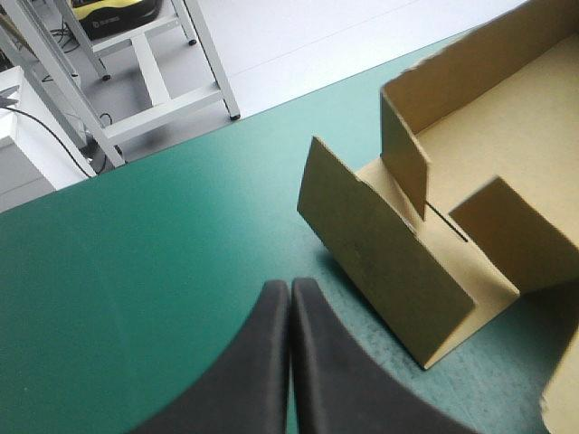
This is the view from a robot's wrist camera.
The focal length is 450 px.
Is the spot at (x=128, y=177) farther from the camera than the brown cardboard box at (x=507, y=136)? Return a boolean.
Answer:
true
